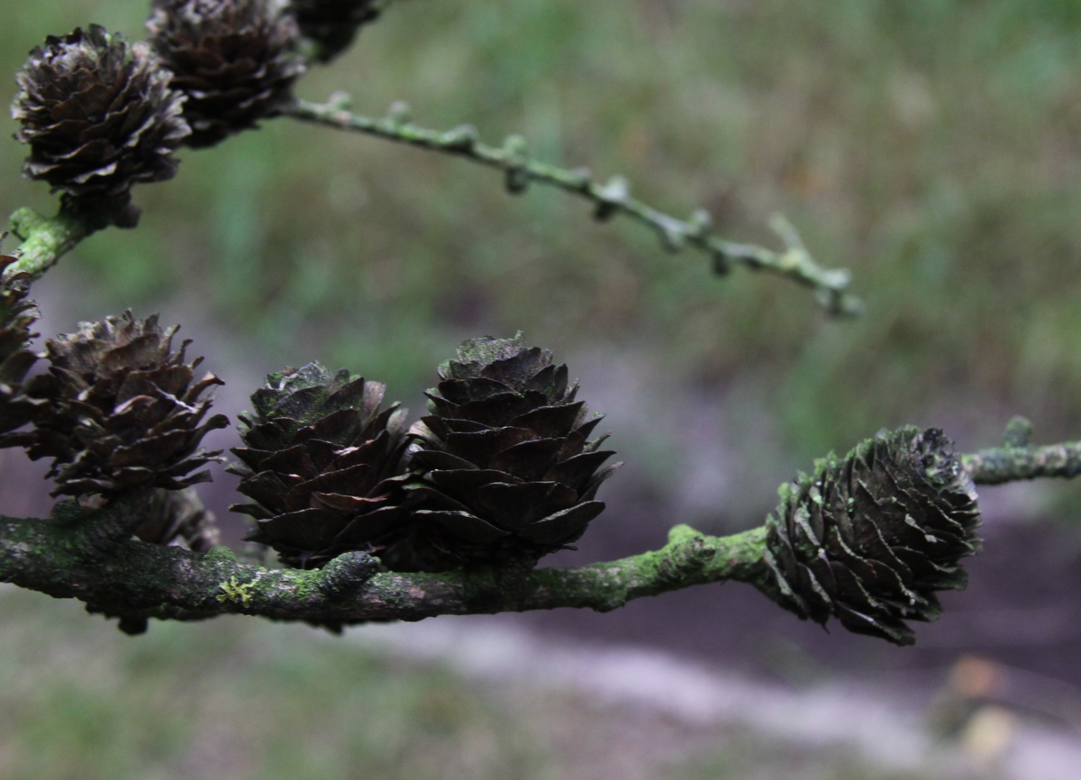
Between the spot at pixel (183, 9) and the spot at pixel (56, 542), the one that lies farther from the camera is the spot at pixel (183, 9).
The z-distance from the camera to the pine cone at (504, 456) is 18.8 centimetres.
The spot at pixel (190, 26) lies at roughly 24.2 centimetres from the camera.
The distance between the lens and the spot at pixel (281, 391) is 19.4 centimetres.
